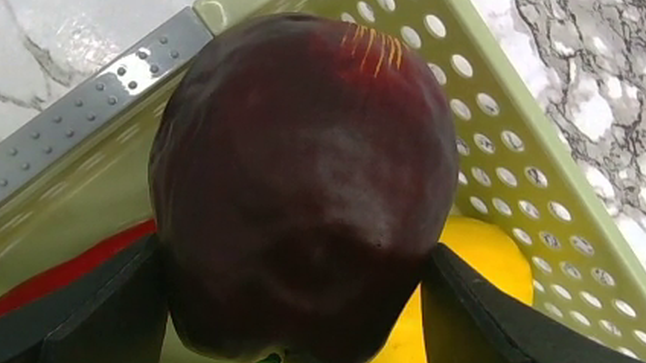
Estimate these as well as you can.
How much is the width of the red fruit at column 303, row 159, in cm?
6.4
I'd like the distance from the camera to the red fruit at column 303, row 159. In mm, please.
112
